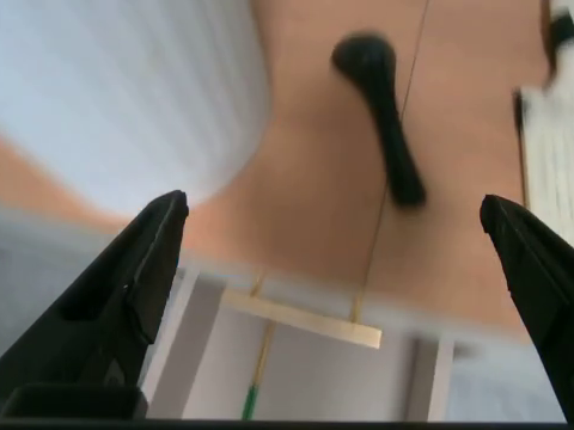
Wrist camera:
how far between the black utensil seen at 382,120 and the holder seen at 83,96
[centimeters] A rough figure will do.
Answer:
roughly 20 centimeters
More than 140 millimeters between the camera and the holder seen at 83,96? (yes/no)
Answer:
yes
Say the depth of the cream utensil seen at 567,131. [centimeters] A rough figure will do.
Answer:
Looks like 29 centimeters.
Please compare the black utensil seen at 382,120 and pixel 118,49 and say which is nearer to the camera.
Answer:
Pretty sure it's pixel 118,49.
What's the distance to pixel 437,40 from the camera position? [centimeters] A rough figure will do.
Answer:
Its depth is about 35 centimeters.
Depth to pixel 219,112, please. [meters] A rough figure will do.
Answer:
0.23 meters from the camera.
